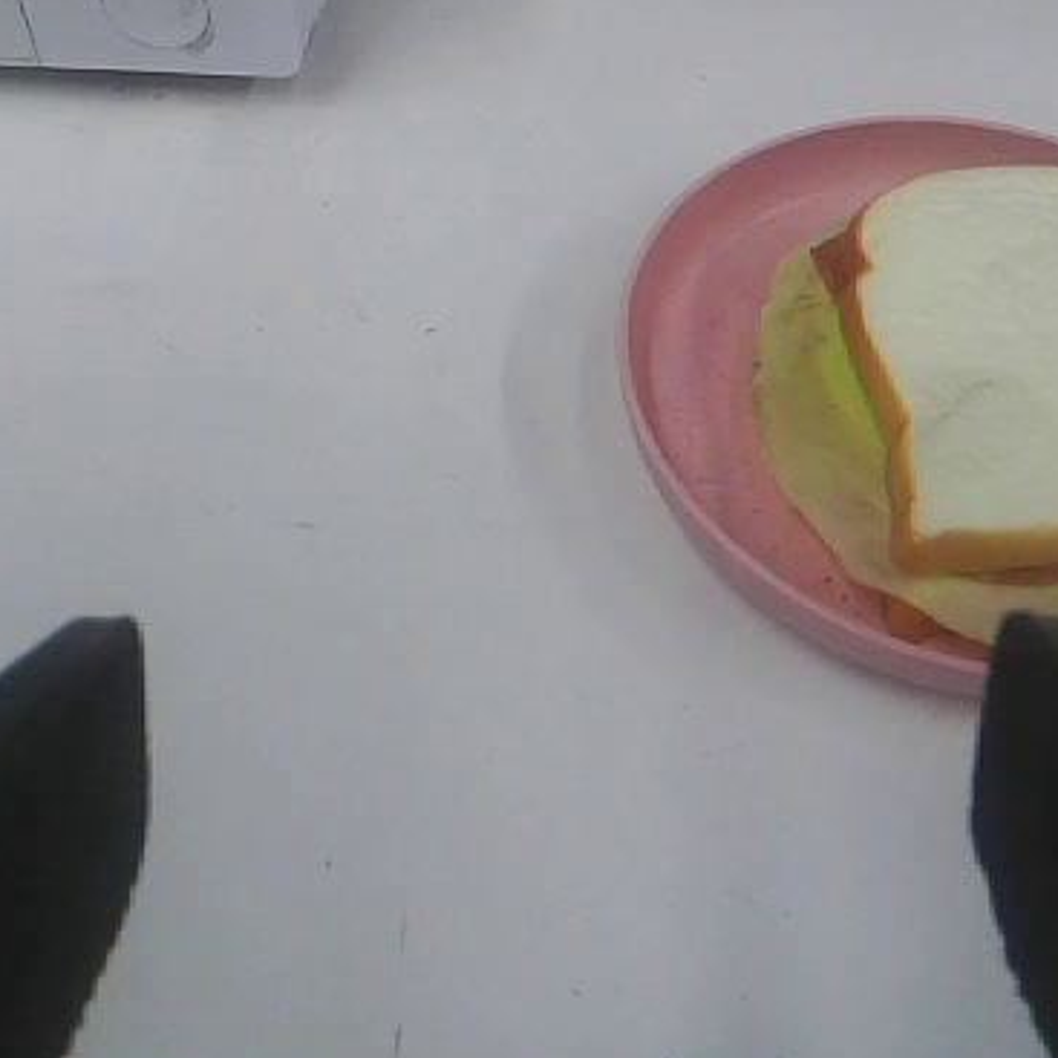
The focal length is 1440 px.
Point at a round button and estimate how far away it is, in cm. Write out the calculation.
Pixel: (154, 4)
Edge pixels: (102, 5), (206, 5)
Size in the image = 206 − 102 = 104 px
True size ≈ 3.5 cm
Depth = focal length × true size ÷ size in the image = 1440 × 3.5 ÷ 104 = 48.5 cm
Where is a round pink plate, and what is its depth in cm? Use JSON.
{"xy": [788, 191], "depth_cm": 48.4}
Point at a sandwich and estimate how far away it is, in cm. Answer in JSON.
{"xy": [1013, 416], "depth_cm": 38.0}
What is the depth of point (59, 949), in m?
0.100
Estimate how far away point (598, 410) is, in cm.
44.1
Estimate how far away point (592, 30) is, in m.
0.561
